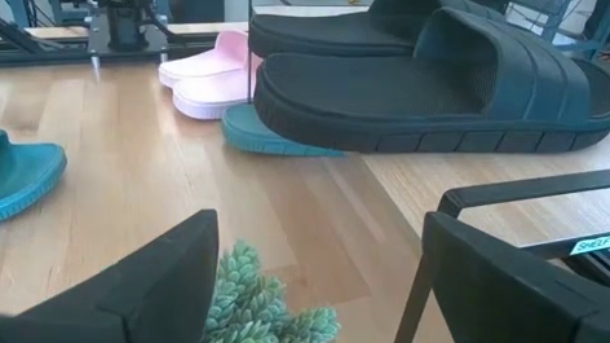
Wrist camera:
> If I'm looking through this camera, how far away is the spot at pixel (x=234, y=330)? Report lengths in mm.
The camera is separated from the spot at pixel (x=234, y=330) by 170mm.
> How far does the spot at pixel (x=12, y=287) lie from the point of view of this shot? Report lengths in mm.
From the lens, the spot at pixel (x=12, y=287) is about 319mm away.
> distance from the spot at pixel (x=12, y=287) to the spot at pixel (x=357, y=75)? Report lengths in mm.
The spot at pixel (x=357, y=75) lies at a distance from the spot at pixel (x=12, y=287) of about 310mm.
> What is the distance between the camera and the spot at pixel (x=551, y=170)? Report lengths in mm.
The camera is separated from the spot at pixel (x=551, y=170) by 259mm.
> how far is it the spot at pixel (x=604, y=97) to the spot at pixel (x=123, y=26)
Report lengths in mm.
A string stretched from the spot at pixel (x=604, y=97) to the spot at pixel (x=123, y=26) would measure 657mm.
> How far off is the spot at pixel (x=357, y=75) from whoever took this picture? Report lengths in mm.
Judging by eye, the spot at pixel (x=357, y=75) is 271mm from the camera.
